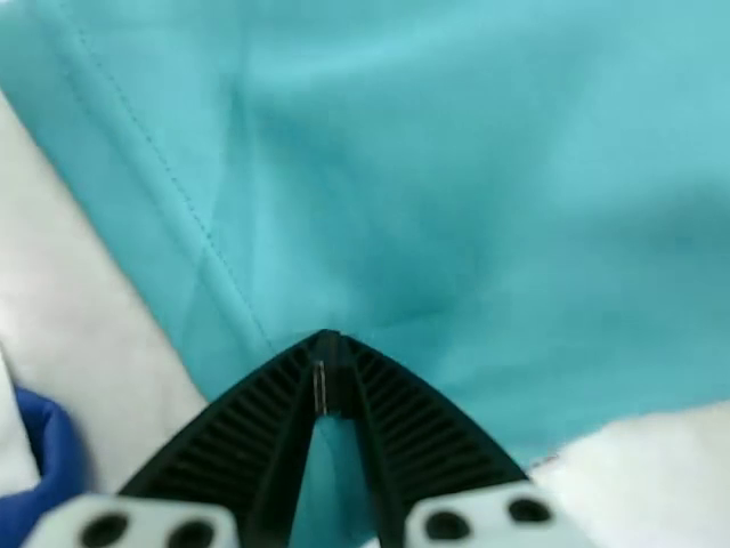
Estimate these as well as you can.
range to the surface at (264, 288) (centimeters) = 12.3
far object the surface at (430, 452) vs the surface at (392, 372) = surface at (392, 372)
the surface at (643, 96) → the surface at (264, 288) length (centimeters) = 9.6
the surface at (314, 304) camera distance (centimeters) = 12.3
